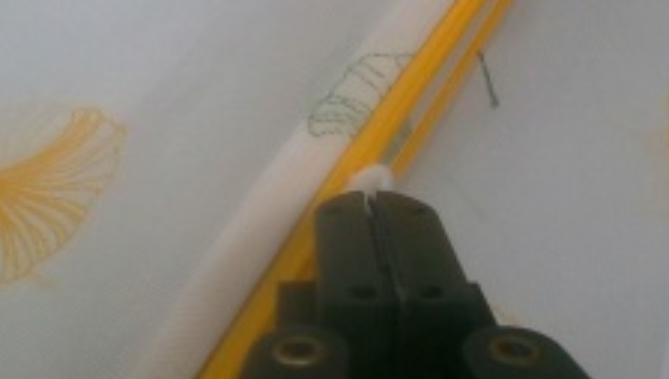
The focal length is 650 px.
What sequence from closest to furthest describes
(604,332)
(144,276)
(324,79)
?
(144,276) → (604,332) → (324,79)

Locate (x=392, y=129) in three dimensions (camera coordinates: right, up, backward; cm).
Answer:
(1.5, 1.5, -16.7)

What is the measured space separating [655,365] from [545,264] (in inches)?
1.38

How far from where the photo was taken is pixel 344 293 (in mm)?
81

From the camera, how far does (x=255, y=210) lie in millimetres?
151

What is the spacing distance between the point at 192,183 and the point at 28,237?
0.04m

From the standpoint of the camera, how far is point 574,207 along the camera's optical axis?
0.18 m

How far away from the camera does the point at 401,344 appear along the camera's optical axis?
0.08 metres

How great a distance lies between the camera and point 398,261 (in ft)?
0.29

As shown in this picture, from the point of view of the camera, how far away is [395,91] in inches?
6.83

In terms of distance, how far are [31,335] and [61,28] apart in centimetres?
8.9

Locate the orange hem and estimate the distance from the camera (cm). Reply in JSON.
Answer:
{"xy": [452, 40], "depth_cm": 19.3}

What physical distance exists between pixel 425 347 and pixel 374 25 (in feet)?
0.48

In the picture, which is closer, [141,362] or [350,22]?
[141,362]

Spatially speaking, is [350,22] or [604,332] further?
[350,22]

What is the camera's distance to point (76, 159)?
0.15 m

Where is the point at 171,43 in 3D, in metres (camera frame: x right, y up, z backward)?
(-0.046, 0.041, -0.181)

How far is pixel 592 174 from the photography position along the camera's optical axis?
7.59 inches
